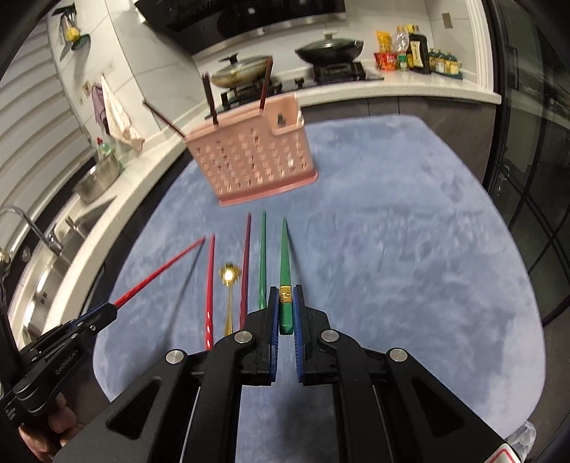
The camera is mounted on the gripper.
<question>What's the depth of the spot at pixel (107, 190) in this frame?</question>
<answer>The camera sees the spot at pixel (107, 190) at a depth of 67.3 cm.</answer>
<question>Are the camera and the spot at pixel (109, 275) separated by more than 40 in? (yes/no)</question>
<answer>no</answer>
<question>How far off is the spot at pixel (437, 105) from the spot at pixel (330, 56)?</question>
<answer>The distance of the spot at pixel (330, 56) from the spot at pixel (437, 105) is about 47.3 cm.</answer>
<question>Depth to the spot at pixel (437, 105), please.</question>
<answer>The depth of the spot at pixel (437, 105) is 57.4 cm.</answer>
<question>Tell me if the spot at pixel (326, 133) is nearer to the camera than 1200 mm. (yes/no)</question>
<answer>yes</answer>
